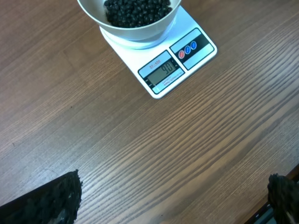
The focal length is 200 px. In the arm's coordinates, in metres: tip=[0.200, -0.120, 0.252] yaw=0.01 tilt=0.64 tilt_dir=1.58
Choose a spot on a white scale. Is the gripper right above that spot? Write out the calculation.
White scale: at (198, 57)
Going straight down, the gripper lands at: (177, 159)
Error right in the image ≈ 0.036 m
Error up in the image ≈ 0.184 m
Image right, in the arm's axes = (cos(yaw), sin(yaw)) = (cos(0.01), sin(0.01)) = (1.000, 0.010)
Image up, in the arm's axes = (-sin(yaw), cos(yaw)) = (-0.010, 1.000)
Move = error right × image right + error up × image up = 0.036 × (1.000, 0.010) + 0.184 × (-0.010, 1.000) = (0.034, 0.184) m
New position = tip + move = (0.200, -0.120) + (0.034, 0.184) = (0.234, 0.064) m
Length of the move = √(0.034² + 0.184²) = 0.187 m
Lined up (within 0.02 m)? 0.187 ≥ 0.02, so no
